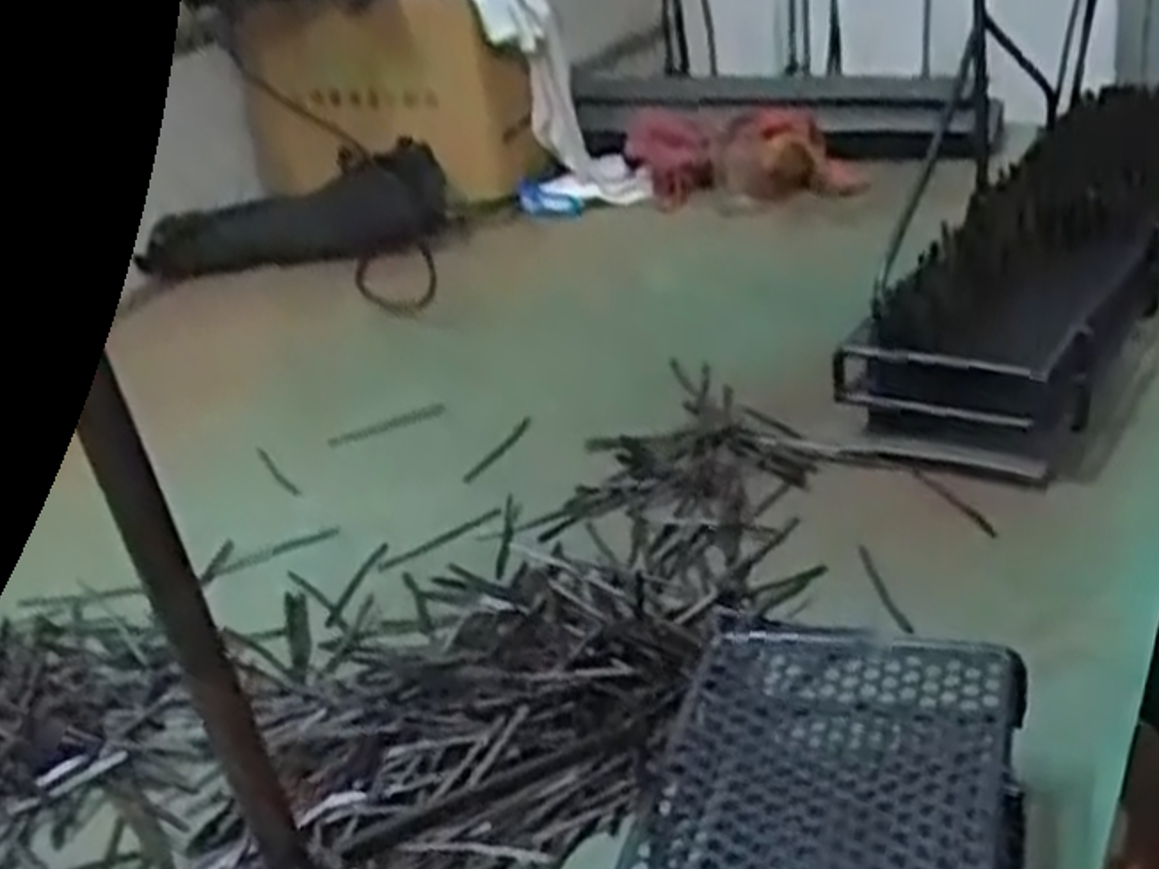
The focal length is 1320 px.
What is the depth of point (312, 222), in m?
1.306
